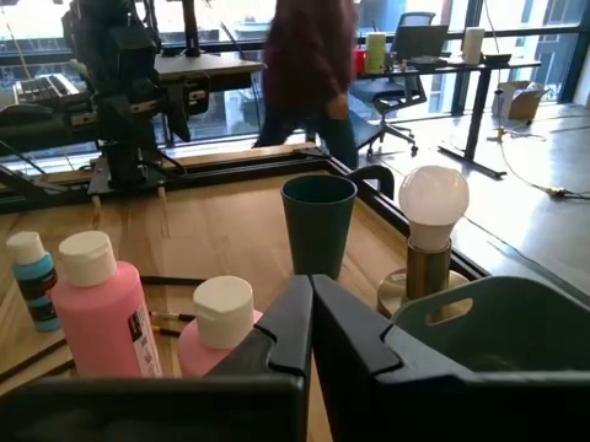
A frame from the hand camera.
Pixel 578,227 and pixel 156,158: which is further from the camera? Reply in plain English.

Pixel 578,227.

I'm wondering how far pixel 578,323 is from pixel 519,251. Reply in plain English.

About 2.00 metres apart.

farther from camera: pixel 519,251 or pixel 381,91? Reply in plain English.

Pixel 381,91 is the more distant one.

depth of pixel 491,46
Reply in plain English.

Roughly 2.78 metres.

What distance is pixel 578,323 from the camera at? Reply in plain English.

0.30 metres or so.

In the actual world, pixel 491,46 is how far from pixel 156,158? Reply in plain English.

That's roughly 2.83 metres.

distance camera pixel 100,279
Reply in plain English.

0.22 metres from the camera.

